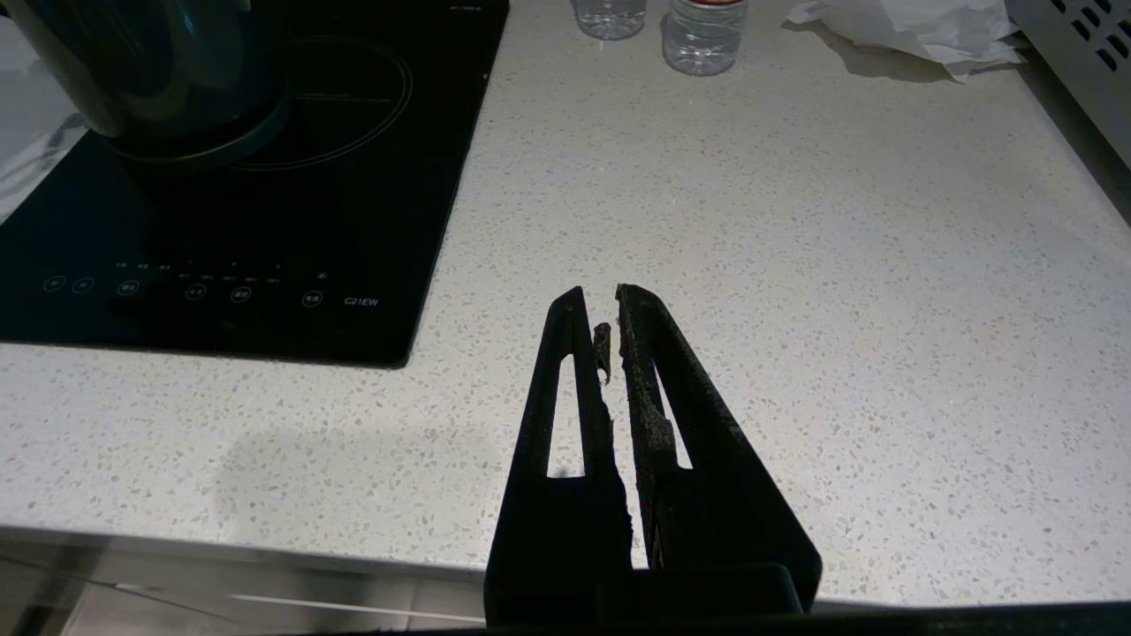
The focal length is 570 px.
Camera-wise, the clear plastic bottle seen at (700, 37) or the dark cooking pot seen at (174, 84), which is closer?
The dark cooking pot is closer.

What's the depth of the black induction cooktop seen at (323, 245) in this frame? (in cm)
It's roughly 37.1 centimeters from the lens.

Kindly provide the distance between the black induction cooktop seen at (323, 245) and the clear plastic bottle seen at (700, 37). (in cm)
That's roughly 32.6 centimeters.

